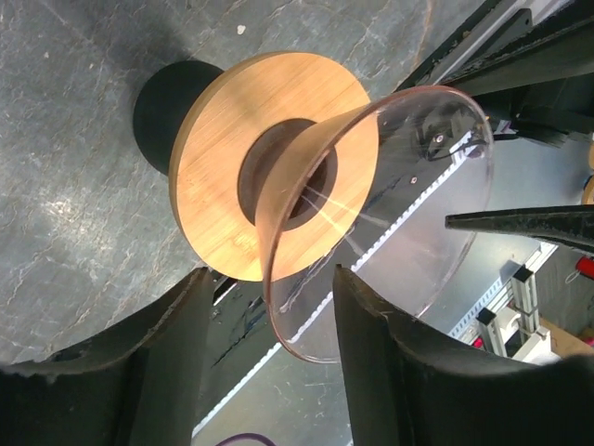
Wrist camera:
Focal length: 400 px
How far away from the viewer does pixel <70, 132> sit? 26 centimetres
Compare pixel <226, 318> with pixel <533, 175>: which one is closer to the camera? Pixel <226, 318>
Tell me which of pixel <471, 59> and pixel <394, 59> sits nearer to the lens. Pixel <394, 59>
